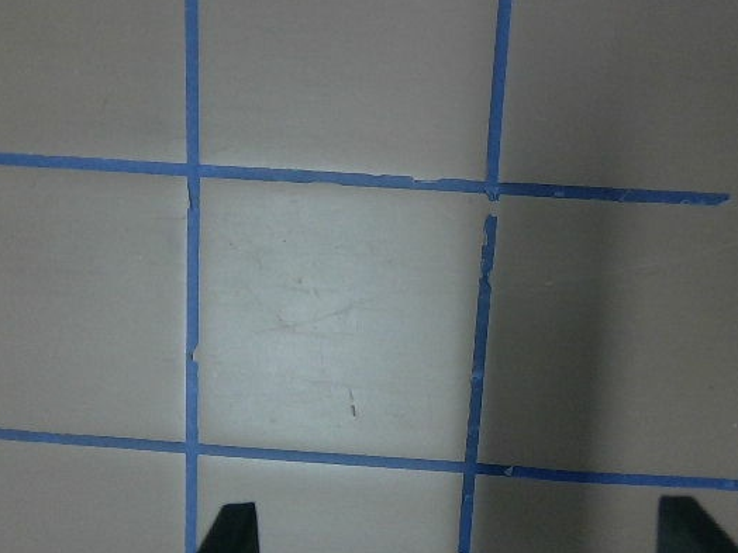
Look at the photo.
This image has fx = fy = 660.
[request] Find the depth of pixel [692, 134]. [cm]
[reply] 49.0 centimeters.
[request] Find the depth of pixel [73, 83]. [cm]
[reply] 52.6 centimeters.
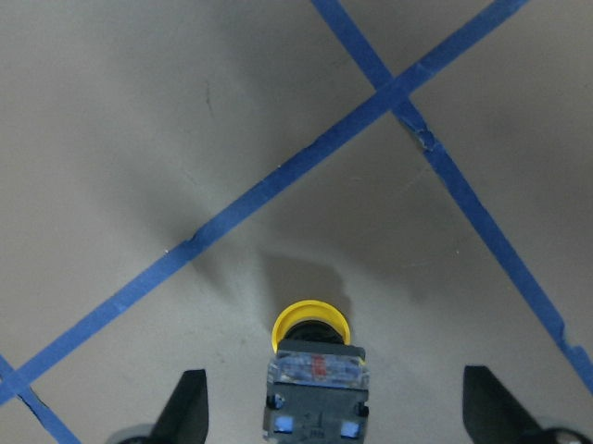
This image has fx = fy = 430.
[request] Find the depth of pixel [332, 202]. [cm]
[reply] 21.0 centimeters.
[request] Find the depth of pixel [313, 291]. [cm]
[reply] 21.8 centimeters.
